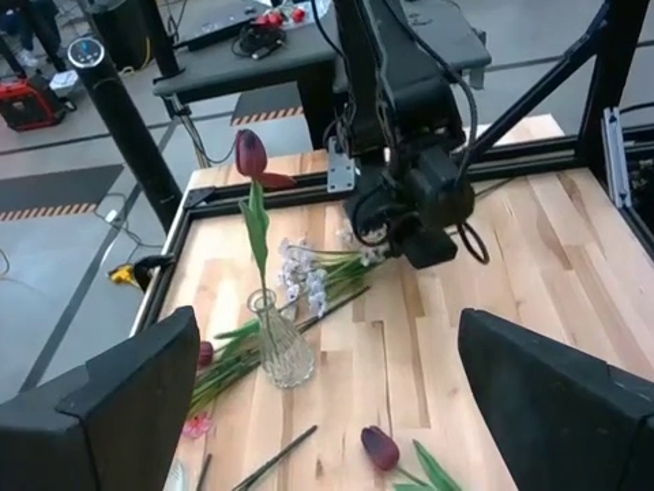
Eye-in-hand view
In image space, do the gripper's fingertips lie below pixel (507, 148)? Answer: yep
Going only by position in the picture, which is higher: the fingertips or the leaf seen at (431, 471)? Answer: the fingertips
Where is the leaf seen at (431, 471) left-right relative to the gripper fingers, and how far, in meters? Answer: 0.139 meters right
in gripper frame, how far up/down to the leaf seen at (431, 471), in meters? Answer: 0.328 meters down
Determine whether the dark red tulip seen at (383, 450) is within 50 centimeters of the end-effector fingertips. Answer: yep
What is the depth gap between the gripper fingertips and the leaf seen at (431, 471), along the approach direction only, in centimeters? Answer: 26.5 centimeters
